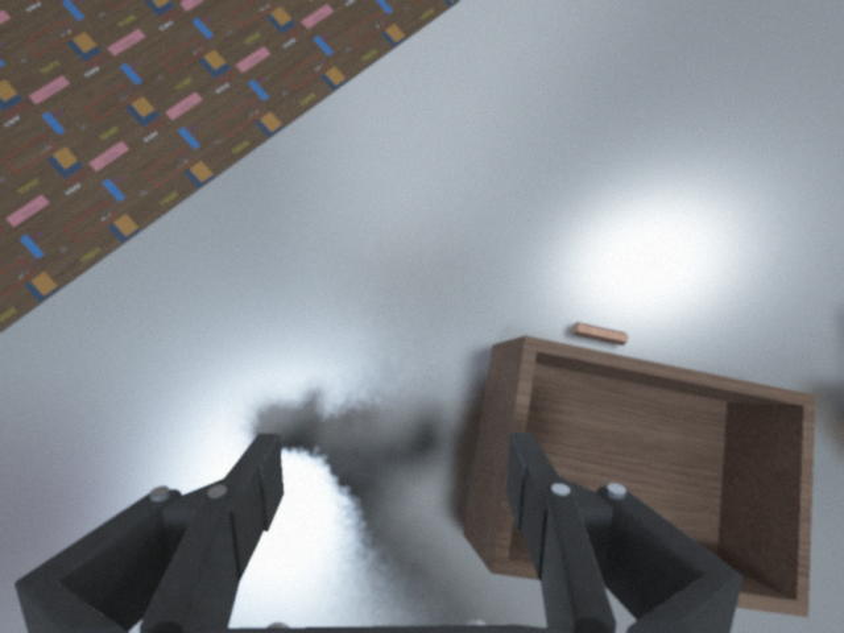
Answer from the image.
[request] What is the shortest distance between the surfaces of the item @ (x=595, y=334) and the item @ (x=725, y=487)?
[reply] 1.4 centimetres
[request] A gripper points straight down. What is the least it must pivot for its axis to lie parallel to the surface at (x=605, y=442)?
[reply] 90°
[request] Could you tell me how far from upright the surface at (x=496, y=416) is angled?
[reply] 0°
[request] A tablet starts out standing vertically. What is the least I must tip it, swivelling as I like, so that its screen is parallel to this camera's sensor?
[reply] 78°
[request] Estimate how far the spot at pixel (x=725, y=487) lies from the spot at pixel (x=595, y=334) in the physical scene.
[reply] 11.2 centimetres
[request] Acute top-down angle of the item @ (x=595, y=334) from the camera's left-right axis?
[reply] 11°
